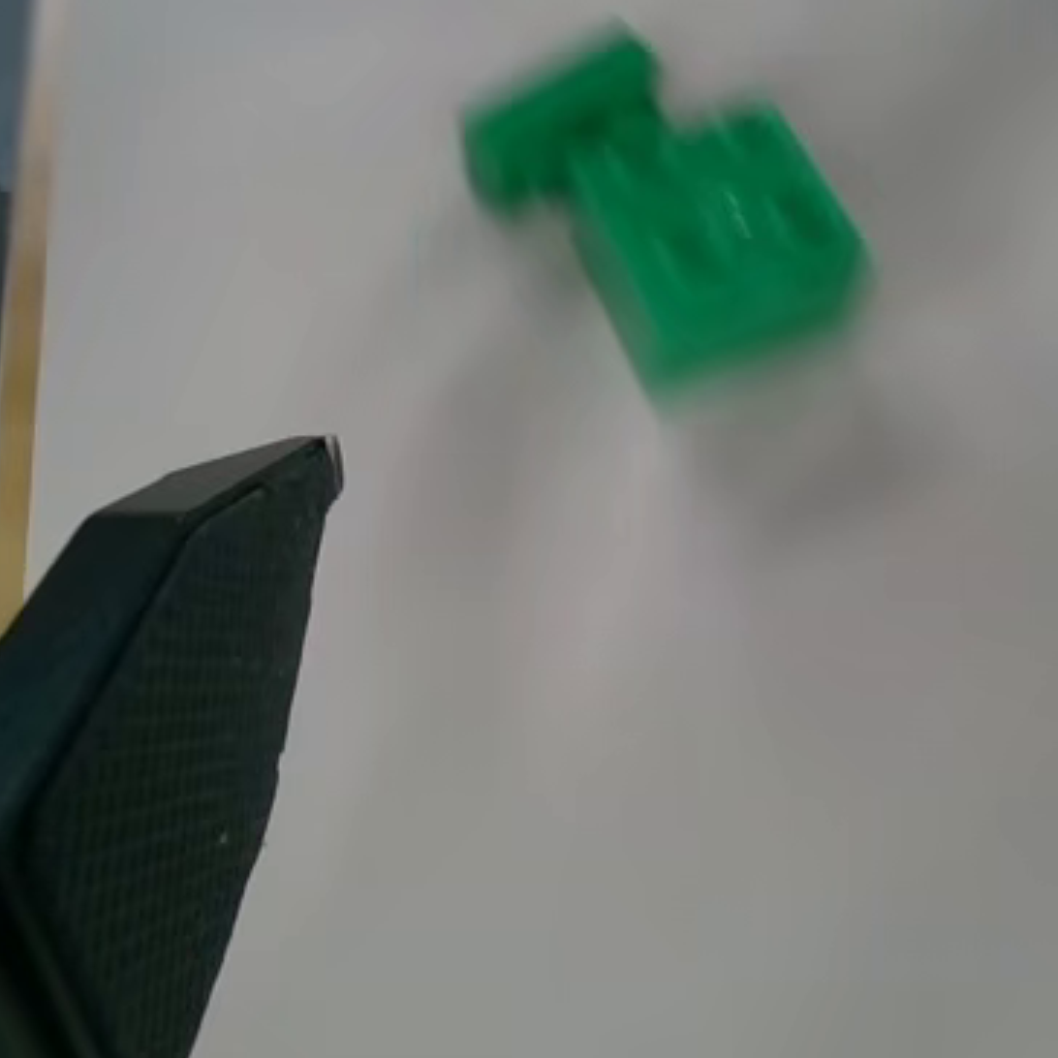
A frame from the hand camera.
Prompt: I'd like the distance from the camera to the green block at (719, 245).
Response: Approximately 6.2 inches.

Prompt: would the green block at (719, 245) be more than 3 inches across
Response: No

